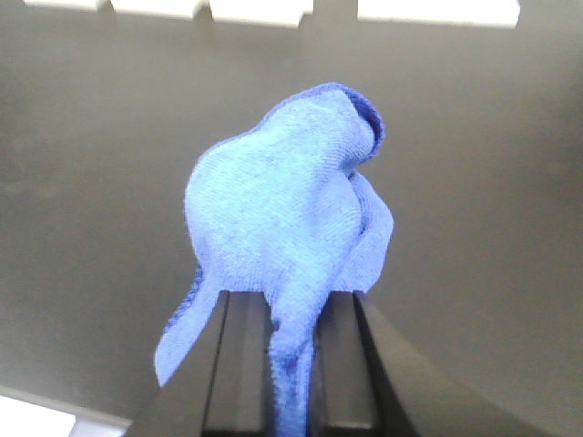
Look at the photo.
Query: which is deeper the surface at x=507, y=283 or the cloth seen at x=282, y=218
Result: The surface at x=507, y=283
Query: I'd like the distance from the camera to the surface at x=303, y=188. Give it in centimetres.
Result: 13.1 centimeters
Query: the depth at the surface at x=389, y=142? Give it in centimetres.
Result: 47.2 centimeters
